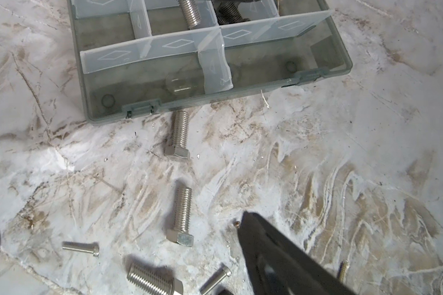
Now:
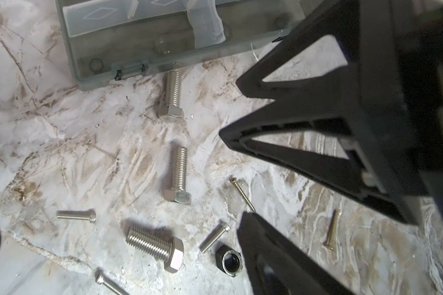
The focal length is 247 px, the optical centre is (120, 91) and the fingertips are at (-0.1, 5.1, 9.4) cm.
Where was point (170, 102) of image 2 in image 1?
[177, 142]
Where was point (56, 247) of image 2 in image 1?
[60, 277]
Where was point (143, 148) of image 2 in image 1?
[148, 185]
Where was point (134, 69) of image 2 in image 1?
[144, 111]
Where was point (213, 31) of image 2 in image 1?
[221, 77]
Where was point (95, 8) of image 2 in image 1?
[110, 51]
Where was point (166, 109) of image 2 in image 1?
[173, 150]
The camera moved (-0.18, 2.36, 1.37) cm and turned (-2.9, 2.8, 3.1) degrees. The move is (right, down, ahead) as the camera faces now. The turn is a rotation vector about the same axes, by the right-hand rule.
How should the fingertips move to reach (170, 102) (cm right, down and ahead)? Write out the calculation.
Match in image 1: (177, 142)
Lens distortion: small, but non-square pixels can throw off triangulation
Depth by eye ≈ 25.5 cm
Right of the camera = (x − centre x) × depth / focal length = (170 − 120) × 25.5 / 247 = 5.2 cm
Down from the camera = (y − centre y) × depth / focal length = (102 − 91) × 25.5 / 247 = 1.1 cm
From the fingertips = (right, down, depth) − fingertips = (5.2, 1.1, 25.5) − (-0.1, 5.1, 9.4) = (5.3, -4.0, 16.1) cm
Between the fingers? no
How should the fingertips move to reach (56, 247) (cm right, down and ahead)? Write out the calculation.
Match in image 1: (60, 277)
Lens distortion: small, but non-square pixels can throw off triangulation
Depth by eye ≈ 22.3 cm
Right of the camera ≈ -5.8 cm
Down from the camera ≈ 13.2 cm
From the fingertips = (right, down, depth) − fingertips = (-5.8, 13.2, 22.3) − (-0.1, 5.1, 9.4) = (-5.7, 8.1, 12.9) cm
Between the fingers? no
